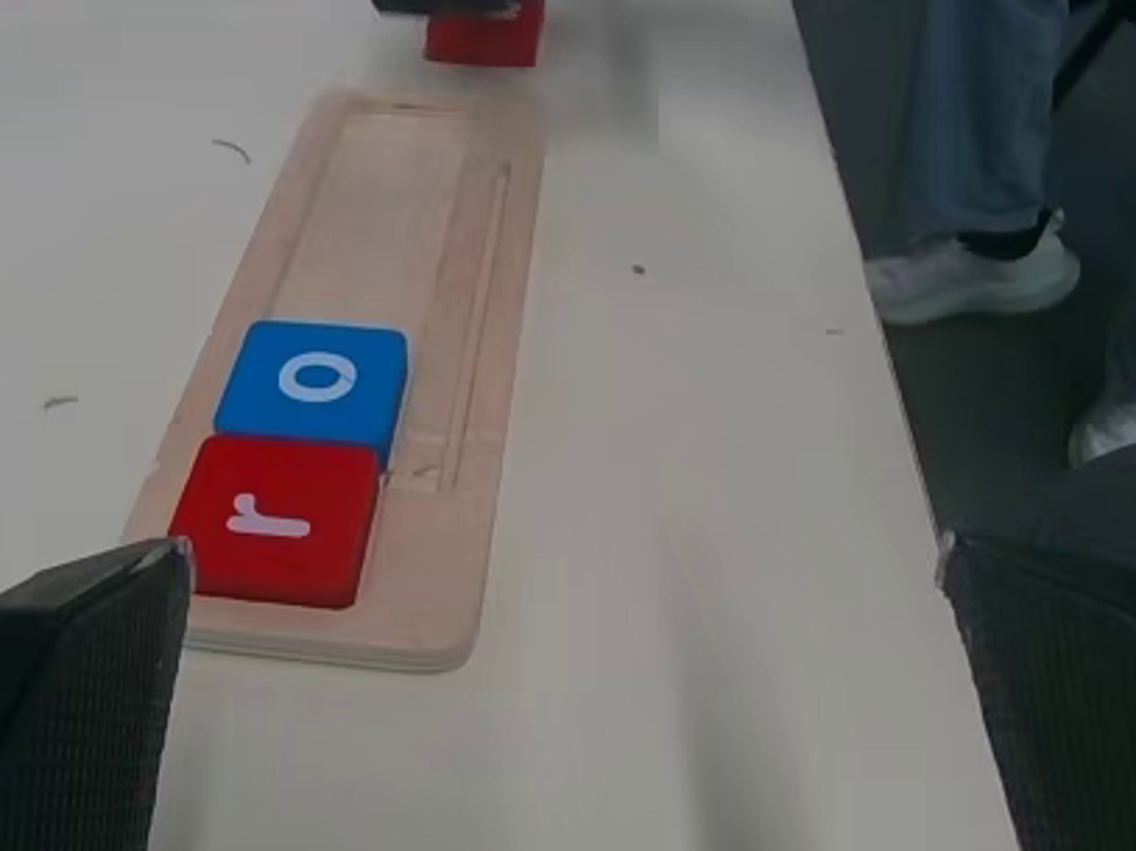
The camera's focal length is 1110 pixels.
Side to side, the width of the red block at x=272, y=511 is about 3 cm.
